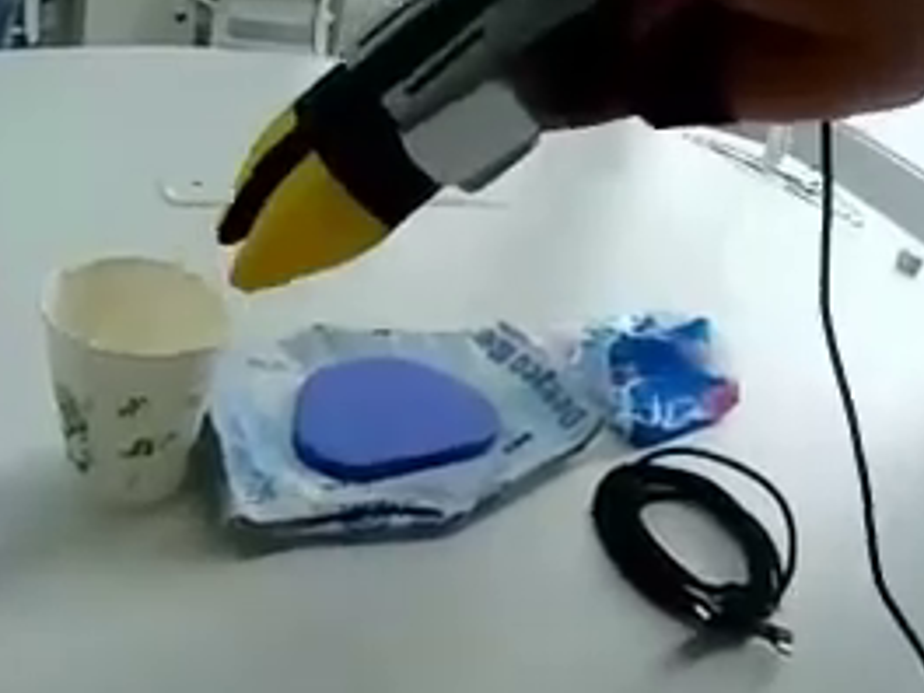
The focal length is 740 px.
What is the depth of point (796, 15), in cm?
14.8
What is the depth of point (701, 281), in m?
0.647
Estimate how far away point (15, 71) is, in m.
0.749
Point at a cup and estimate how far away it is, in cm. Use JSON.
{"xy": [134, 362], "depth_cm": 23.4}
